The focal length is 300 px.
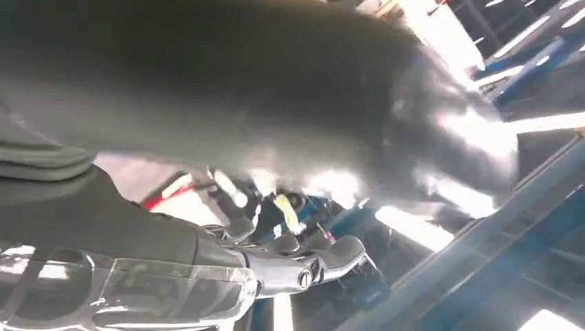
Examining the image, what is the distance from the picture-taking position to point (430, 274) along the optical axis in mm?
2239

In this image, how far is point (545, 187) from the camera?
236.0 cm

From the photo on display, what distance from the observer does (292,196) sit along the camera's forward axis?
7.110ft

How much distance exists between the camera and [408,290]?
220.6cm

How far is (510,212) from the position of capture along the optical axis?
91.92 inches

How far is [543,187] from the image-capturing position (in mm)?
2359
